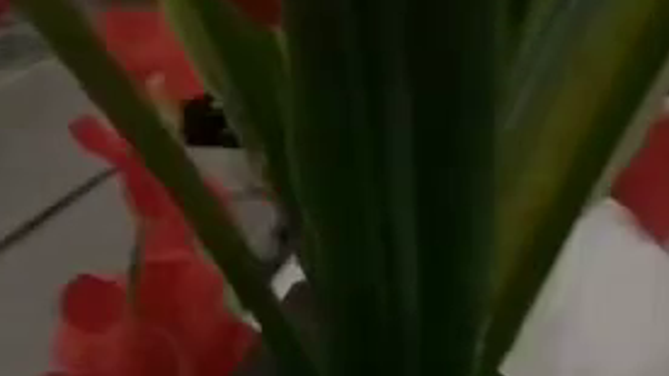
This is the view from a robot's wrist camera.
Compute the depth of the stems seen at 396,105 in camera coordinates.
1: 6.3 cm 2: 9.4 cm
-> 1
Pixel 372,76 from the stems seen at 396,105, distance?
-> 0.3 cm
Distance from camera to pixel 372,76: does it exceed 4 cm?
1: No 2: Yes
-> 2
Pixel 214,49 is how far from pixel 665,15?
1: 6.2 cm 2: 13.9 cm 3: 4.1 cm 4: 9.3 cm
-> 3
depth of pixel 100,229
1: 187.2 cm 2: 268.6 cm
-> 2
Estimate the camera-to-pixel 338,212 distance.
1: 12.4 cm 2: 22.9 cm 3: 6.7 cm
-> 3
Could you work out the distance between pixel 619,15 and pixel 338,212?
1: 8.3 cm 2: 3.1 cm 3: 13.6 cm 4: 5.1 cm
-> 2
